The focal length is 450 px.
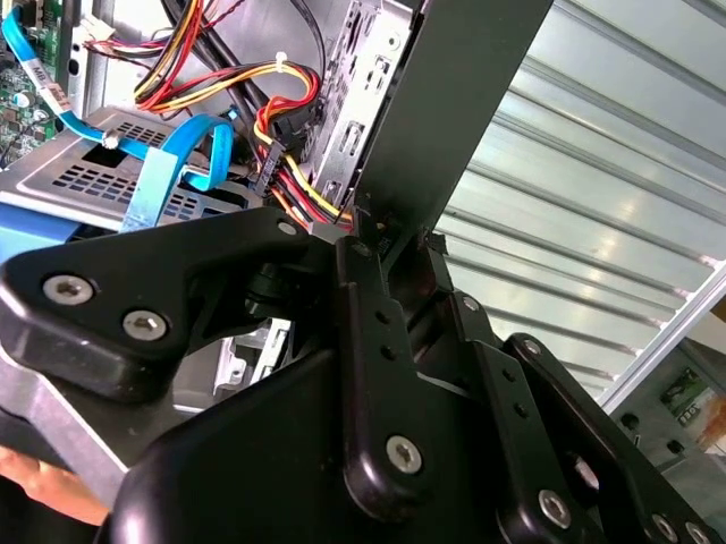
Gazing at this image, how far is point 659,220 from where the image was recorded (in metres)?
0.400

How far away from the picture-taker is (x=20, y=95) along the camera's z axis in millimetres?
259

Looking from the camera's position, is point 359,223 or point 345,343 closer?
point 345,343

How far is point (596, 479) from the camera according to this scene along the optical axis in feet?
0.300

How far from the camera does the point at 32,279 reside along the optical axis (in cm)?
6.6

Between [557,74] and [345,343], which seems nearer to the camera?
[345,343]

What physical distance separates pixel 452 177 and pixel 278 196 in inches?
2.50

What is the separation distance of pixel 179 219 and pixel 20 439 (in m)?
0.148

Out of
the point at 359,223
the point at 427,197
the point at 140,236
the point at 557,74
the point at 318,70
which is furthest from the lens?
the point at 557,74

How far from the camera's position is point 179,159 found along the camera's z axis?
0.420ft

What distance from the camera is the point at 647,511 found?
0.079 m

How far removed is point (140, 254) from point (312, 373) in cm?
3.8

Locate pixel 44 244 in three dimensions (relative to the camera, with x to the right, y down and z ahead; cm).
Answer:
(-12.2, -1.0, 17.2)

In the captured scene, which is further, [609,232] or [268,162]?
[609,232]

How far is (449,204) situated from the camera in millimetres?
363

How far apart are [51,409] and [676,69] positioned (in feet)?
1.376

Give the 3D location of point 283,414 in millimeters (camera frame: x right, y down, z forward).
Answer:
(-12, 22, 69)

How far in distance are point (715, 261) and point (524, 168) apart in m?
0.242

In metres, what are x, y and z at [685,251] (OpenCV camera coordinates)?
(0.309, -0.018, 0.423)

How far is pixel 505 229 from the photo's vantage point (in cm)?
38.3

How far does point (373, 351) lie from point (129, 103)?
0.280 meters

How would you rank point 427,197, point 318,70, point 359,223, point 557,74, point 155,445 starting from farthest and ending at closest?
point 557,74 > point 318,70 > point 427,197 > point 359,223 > point 155,445

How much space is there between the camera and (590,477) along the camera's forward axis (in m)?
0.093
